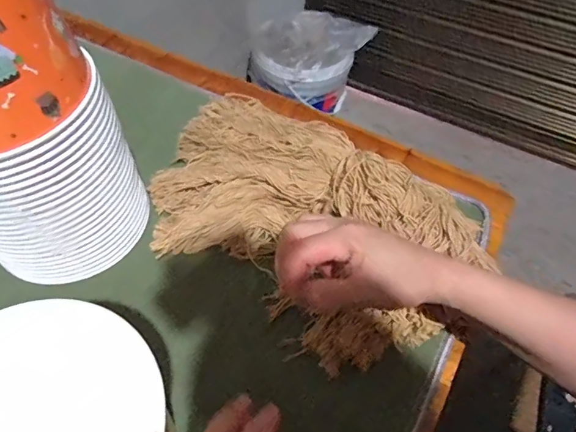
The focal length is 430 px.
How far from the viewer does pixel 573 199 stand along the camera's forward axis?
1321 mm

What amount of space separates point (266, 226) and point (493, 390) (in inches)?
18.49

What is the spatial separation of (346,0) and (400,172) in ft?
4.21

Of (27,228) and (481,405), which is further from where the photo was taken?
(481,405)

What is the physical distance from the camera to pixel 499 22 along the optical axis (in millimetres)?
1297

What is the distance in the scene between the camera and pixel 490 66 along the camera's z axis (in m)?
1.40

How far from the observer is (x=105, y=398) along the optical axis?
35.4 cm

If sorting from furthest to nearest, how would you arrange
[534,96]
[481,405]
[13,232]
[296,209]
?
[534,96], [481,405], [296,209], [13,232]

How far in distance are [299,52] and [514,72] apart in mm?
715

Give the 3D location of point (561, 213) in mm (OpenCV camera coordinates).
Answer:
(821, -6, 1281)

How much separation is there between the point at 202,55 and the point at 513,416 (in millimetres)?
1131

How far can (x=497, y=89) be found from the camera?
4.724 feet

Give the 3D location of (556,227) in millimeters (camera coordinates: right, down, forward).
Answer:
(791, 33, 1257)

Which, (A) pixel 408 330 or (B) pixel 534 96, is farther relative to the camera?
(B) pixel 534 96

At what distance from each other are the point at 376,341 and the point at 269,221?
0.17m

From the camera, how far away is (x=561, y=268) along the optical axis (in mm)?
1195

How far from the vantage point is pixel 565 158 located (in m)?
1.48

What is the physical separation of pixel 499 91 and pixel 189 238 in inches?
53.29

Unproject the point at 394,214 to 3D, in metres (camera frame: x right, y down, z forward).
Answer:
(0.107, -0.002, 0.427)

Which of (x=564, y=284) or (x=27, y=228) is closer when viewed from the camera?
(x=27, y=228)

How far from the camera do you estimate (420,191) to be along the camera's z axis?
439 mm

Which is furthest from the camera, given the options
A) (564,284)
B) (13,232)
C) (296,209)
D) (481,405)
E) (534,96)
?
(534,96)

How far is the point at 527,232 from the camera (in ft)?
4.08
